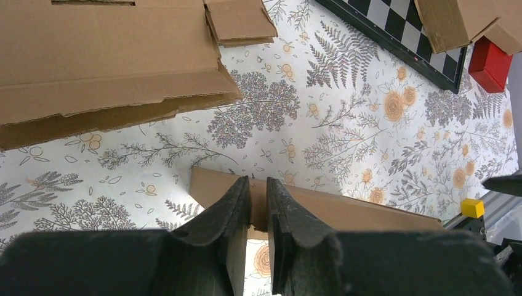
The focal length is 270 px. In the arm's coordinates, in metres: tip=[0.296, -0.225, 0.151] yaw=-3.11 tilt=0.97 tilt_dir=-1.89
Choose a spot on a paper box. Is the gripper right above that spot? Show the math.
Paper box: at (354, 215)
Where the gripper would land: (205, 171)
Error right in the image ≈ 0.074 m
Error up in the image ≈ -0.025 m
Image right, in the arm's axes = (cos(yaw), sin(yaw)) = (cos(-3.11), sin(-3.11)) = (-1.000, -0.032)
Image up, in the arm's axes = (-sin(yaw), cos(yaw)) = (0.032, -1.000)
Move = error right × image right + error up × image up = 0.074 × (-1.000, -0.032) + (-0.025) × (0.032, -1.000) = (-0.075, 0.023) m
Goal = tip + move = (0.296, -0.225) + (-0.075, 0.023) = (0.221, -0.202) m
Length of the move = √((-0.075)² + 0.023²) = 0.078 m
Lined up (within 0.02 m)? 0.078 ≥ 0.02, so no
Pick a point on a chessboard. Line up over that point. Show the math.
Chessboard: at (386, 18)
Where the gripper would land: (205, 171)
Error right in the image ≈ 0.251 m
Error up in the image ≈ 0.205 m
Image right, in the arm's axes = (cos(yaw), sin(yaw)) = (cos(-3.11), sin(-3.11)) = (-1.000, -0.032)
Image up, in the arm's axes = (-sin(yaw), cos(yaw)) = (0.032, -1.000)
Move = error right × image right + error up × image up = 0.251 × (-1.000, -0.032) + 0.205 × (0.032, -1.000) = (-0.244, -0.213) m
Goal = tip + move = (0.296, -0.225) + (-0.244, -0.213) = (0.052, -0.438) m
Length of the move = √((-0.244)² + (-0.213)²) = 0.324 m
Lined up to begin with (within 0.02 m)? 0.324 ≥ 0.02, so no
